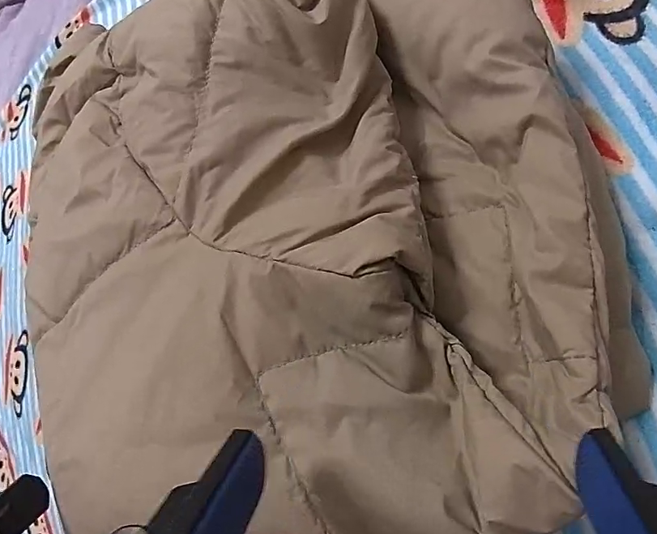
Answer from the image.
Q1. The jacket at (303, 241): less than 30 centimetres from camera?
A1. yes

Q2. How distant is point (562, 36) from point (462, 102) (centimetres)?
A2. 11.0

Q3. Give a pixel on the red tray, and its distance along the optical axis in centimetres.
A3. not in frame

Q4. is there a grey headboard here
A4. no

